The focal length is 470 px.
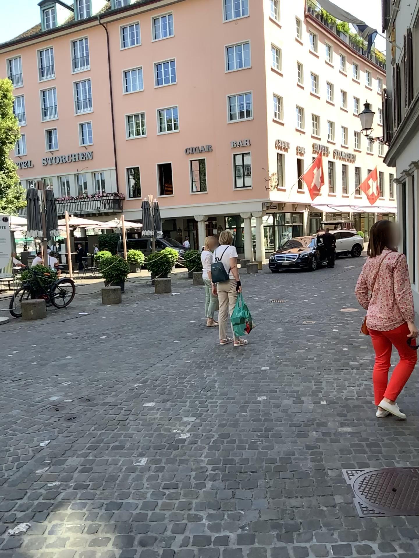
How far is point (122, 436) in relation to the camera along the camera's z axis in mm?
3752

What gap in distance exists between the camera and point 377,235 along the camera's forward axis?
3.61 m

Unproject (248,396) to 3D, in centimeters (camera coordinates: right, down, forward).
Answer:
(37, 115, 450)

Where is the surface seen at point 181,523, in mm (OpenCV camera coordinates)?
(-162, 1362, 2578)

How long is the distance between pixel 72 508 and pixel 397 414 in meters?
2.52

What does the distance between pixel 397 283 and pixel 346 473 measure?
1453mm

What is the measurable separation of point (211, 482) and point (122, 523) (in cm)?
62

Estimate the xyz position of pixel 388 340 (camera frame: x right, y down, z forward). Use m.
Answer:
(1.43, 0.50, 3.73)

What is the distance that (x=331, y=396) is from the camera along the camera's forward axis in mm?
4340

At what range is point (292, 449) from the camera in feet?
11.0

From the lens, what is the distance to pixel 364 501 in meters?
2.65

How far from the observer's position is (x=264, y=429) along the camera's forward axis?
3.72 meters

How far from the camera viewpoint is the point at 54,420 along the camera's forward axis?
416 cm

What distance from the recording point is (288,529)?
8.03 ft

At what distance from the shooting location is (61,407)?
14.7ft
